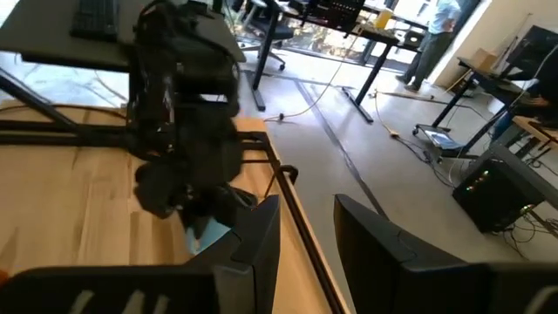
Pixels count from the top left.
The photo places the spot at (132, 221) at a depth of 25.3 inches.
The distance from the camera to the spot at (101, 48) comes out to 40.7 inches.
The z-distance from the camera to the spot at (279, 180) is 35.6 inches.
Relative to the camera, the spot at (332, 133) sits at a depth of 122.1 inches.
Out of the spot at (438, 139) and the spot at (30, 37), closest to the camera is the spot at (30, 37).
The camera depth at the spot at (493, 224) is 99.5 inches.
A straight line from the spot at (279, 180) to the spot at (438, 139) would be 131.8 inches long.
